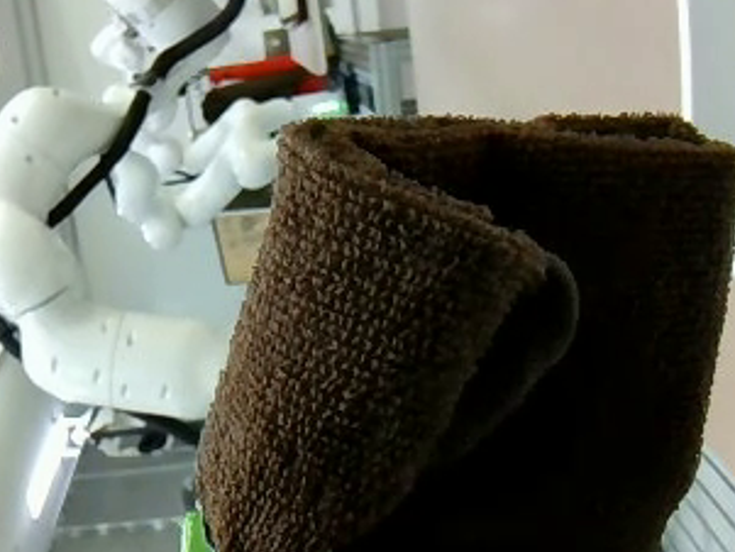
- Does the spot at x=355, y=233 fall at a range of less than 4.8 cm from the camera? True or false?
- False.
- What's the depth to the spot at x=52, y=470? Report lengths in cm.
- 491.2 cm.
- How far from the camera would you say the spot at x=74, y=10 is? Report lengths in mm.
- 5246 mm from the camera.
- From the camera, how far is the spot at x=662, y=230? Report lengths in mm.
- Its depth is about 121 mm.
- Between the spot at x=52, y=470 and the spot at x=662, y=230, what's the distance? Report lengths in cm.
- Around 527.2 cm, point to point.
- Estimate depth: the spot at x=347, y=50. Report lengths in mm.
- 2737 mm from the camera.
